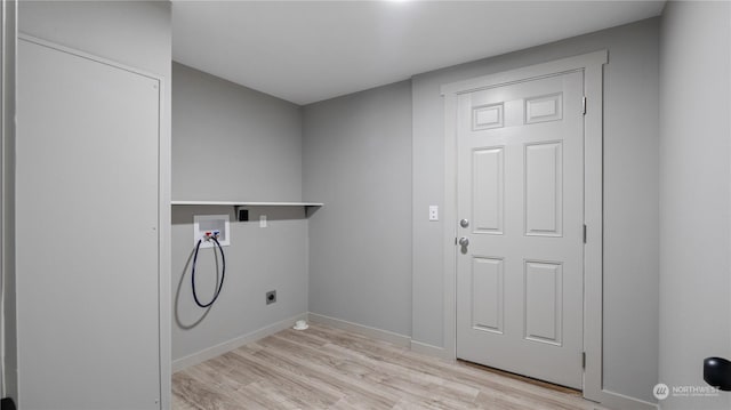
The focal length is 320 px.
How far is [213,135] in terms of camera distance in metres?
2.78

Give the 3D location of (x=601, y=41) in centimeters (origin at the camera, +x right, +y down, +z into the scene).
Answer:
(151, -105, 206)

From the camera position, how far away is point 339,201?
3.40 m

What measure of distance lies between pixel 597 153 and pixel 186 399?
10.3 ft

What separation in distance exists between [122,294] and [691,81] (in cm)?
282

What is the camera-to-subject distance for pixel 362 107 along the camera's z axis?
3.23 metres

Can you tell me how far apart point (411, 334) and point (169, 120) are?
8.13ft

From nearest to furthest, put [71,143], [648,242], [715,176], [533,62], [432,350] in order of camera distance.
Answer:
[715,176] < [71,143] < [648,242] < [533,62] < [432,350]

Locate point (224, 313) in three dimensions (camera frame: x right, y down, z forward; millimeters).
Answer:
(-1244, 957, 2834)

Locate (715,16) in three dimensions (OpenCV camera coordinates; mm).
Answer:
(1223, -659, 1123)

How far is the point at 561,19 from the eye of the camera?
6.41 feet

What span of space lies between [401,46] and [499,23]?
65cm

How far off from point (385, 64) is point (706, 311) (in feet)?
7.75

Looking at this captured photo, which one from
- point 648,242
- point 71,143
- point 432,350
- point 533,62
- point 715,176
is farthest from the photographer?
point 432,350

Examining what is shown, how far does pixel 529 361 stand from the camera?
232 centimetres

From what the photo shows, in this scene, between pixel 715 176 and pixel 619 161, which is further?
pixel 619 161

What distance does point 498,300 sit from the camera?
7.99 ft

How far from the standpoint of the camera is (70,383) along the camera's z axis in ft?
4.84

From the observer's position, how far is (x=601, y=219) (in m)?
2.06

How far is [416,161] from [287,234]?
1582mm

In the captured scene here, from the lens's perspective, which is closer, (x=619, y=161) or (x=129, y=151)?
(x=129, y=151)

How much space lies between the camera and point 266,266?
3.21 metres
